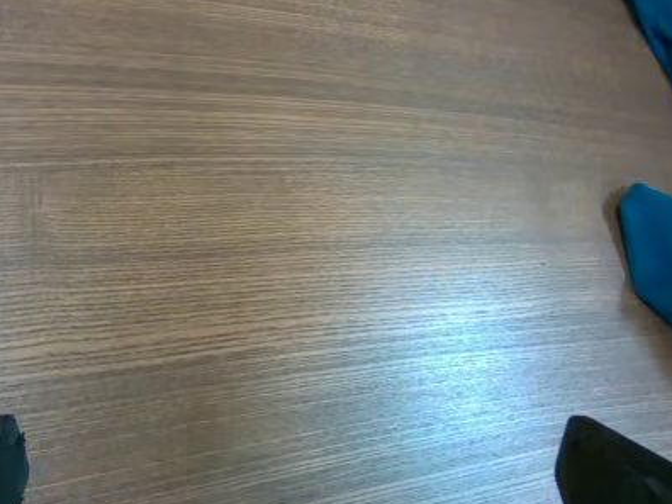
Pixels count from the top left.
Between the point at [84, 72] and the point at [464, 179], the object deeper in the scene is the point at [464, 179].
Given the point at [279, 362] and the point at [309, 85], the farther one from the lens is the point at [309, 85].
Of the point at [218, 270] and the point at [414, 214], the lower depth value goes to the point at [218, 270].
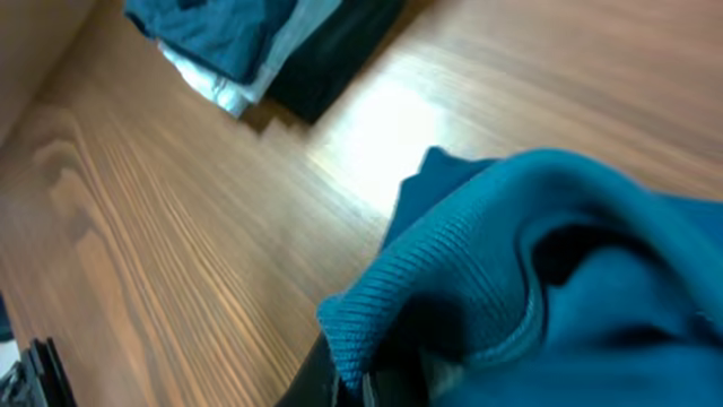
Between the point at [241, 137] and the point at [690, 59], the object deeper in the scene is the point at [241, 137].
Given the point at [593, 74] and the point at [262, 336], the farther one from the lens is the point at [262, 336].
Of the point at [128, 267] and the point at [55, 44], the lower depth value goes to the point at [128, 267].
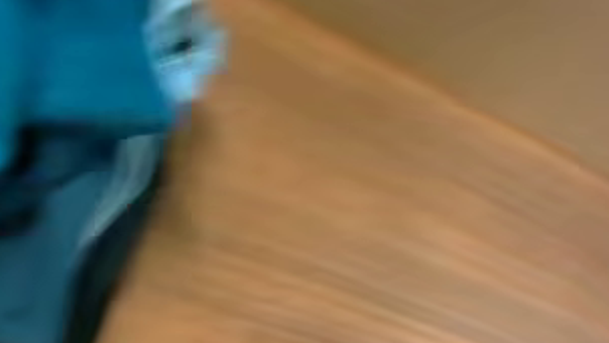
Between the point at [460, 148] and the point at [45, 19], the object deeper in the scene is the point at [460, 148].
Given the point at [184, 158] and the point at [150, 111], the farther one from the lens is the point at [184, 158].
